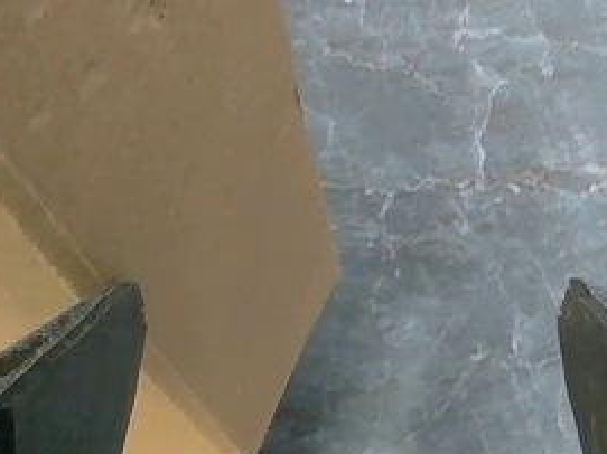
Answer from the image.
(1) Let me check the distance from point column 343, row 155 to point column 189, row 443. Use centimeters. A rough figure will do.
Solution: Somewhere around 12 cm.
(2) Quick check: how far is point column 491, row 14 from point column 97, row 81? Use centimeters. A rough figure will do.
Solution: approx 23 cm
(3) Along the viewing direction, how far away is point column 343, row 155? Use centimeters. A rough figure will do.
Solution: Somewhere near 31 cm.
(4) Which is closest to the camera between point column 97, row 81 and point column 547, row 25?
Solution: Point column 97, row 81 is in front.
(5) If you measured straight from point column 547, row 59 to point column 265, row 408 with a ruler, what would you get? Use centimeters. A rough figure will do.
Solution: They're about 17 cm apart.
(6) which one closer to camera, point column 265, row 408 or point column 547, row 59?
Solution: Point column 265, row 408 is in front.
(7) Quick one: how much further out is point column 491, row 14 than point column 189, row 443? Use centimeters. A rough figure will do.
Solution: Depth difference is 9 cm.
